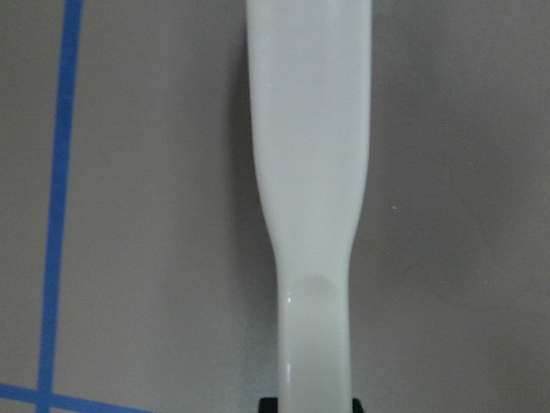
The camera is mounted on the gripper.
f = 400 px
Operator: In this image, which is closer: the spot at pixel column 258, row 82 or the spot at pixel column 388, row 149?
Robot: the spot at pixel column 258, row 82
Operator: Give me the depth of the spot at pixel column 372, row 167. A rough figure will do.
Robot: The camera is 9 in from the spot at pixel column 372, row 167.
Operator: What's the depth to the spot at pixel column 508, row 151? A rough figure will do.
Robot: Approximately 9 in.
